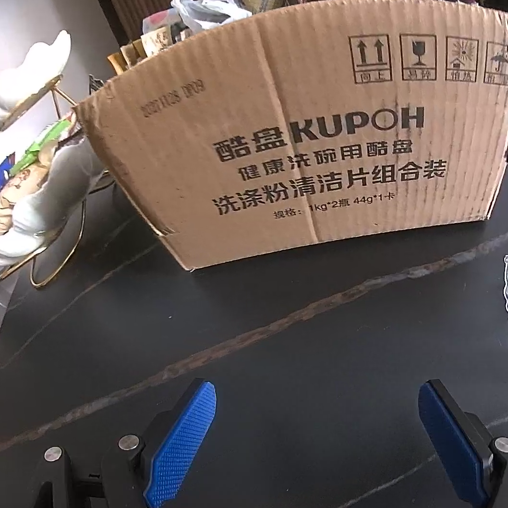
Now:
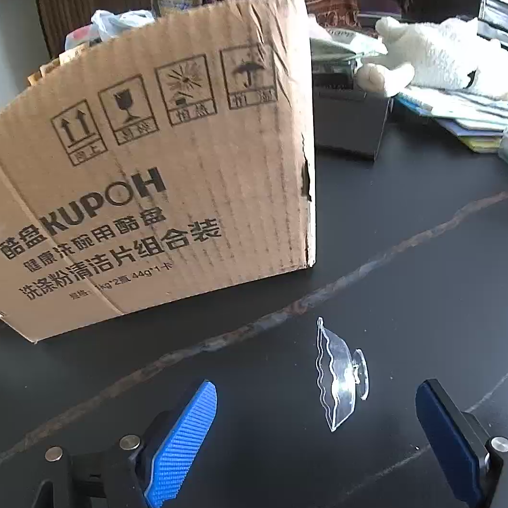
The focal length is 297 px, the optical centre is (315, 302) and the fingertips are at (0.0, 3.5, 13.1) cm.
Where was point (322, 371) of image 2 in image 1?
out of view
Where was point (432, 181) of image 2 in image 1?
out of view
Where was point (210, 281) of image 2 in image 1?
[415, 217]
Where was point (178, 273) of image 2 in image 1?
[395, 205]
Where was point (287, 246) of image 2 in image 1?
[481, 196]
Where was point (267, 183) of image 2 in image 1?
[488, 141]
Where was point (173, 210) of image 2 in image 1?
[420, 146]
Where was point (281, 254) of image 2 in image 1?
[474, 203]
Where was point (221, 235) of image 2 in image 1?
[444, 177]
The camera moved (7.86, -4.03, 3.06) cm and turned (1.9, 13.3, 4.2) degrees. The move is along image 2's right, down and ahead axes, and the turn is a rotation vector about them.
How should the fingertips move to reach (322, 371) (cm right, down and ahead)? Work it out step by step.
In image 1: out of view, so can't triangulate
Depth ≈ 15.3 cm
Right of the camera = (x − centre x) × depth ÷ focal length = (322 − 315) × 15.3 ÷ 297 = 0.4 cm
Down from the camera = (y − centre y) × depth ÷ focal length = (371 − 302) × 15.3 ÷ 297 = 3.6 cm
From the fingertips = (right, down, depth) − fingertips = (0.4, 3.6, 15.3) − (0.0, 3.5, 13.1) = (0.4, 0.1, 2.2) cm
Between the fingers? no
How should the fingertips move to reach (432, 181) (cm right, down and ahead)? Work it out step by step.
In image 1: out of view, so can't triangulate
Depth ≈ 23.6 cm
Right of the camera ≈ 10.5 cm
Down from the camera ≈ -10.9 cm
From the fingertips = (right, down, depth) − fingertips = (10.5, -10.9, 23.6) − (0.0, 3.5, 13.1) = (10.5, -14.4, 10.5) cm
Between the fingers? no
